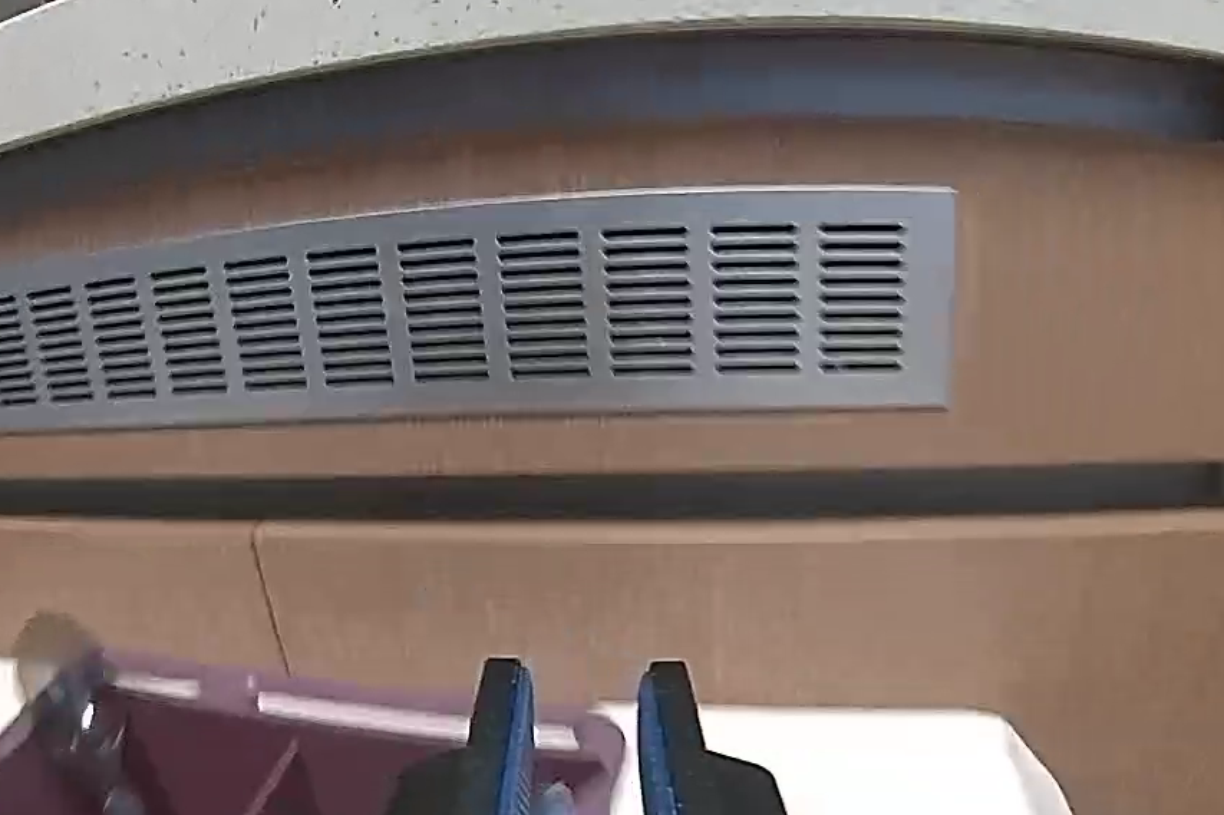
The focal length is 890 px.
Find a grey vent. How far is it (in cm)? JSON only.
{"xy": [742, 299], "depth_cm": 30.3}
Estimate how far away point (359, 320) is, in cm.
32.6
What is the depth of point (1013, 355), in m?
0.295
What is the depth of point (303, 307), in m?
0.328
